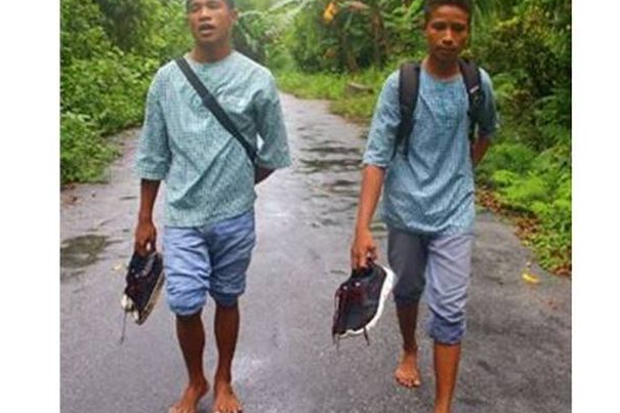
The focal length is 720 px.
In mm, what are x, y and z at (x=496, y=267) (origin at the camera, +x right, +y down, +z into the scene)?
(914, 301, 3523)

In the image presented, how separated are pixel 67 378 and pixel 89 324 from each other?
434 mm

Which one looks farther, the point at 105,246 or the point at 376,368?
the point at 105,246

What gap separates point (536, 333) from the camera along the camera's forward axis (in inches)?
110

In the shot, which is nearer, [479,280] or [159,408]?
[159,408]

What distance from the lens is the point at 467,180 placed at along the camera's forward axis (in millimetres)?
2137

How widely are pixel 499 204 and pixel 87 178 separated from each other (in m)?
2.31

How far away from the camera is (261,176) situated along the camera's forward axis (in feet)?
7.53

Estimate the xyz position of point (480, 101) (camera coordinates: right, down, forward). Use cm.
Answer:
(50, -31, 211)

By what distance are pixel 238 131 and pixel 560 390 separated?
136 cm

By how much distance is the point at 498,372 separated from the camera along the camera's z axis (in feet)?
8.33

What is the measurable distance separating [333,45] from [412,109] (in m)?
6.37

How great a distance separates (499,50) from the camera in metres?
4.99

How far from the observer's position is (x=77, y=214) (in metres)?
3.10

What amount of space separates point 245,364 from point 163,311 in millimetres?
537

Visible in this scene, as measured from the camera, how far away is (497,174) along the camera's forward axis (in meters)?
4.25

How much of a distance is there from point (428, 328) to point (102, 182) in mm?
1905

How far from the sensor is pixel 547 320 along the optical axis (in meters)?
2.88

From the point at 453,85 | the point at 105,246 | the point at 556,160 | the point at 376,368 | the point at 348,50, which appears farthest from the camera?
the point at 348,50

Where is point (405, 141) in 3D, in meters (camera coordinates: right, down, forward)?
(0.28, -0.19, 2.10)

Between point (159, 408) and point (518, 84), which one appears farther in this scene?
point (518, 84)

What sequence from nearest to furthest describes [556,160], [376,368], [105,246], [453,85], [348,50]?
[453,85] < [376,368] < [105,246] < [556,160] < [348,50]

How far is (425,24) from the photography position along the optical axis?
2019mm
